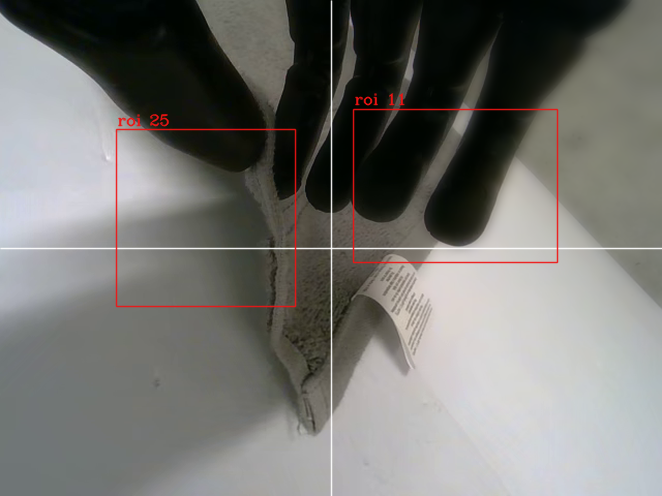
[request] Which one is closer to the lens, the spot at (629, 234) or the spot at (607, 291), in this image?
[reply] The spot at (607, 291).
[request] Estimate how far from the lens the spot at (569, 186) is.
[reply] Around 60.2 cm.
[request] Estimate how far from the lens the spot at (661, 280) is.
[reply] Around 56.0 cm.
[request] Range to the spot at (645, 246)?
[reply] Around 56.2 cm.
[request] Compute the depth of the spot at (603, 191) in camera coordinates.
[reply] Around 57.8 cm.
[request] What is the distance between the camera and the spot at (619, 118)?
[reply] Around 55.1 cm.
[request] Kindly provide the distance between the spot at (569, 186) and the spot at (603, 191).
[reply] Around 4.4 cm.
